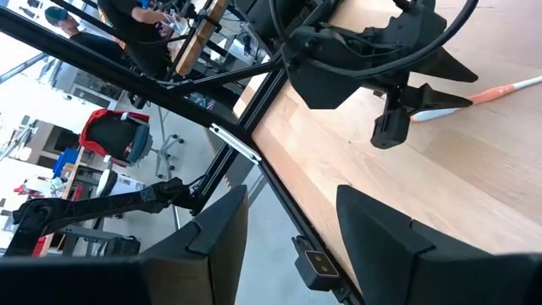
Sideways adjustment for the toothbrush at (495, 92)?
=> right: 10.0 inches
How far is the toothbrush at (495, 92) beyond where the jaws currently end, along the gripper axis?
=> about 8.9 inches
